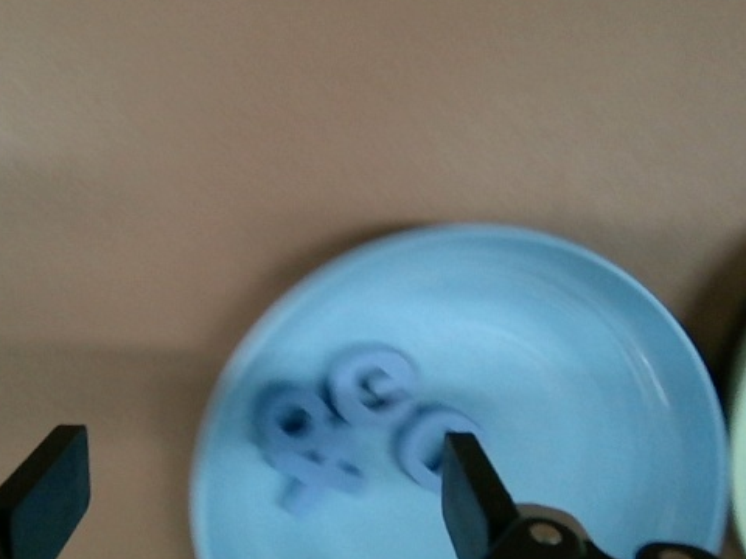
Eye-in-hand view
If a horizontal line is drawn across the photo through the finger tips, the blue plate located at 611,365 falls above it.
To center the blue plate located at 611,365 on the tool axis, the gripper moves 13 centimeters to the right and 0 centimeters up.
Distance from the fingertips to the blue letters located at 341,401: 7 centimeters.
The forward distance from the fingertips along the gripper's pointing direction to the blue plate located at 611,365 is 7 centimeters.
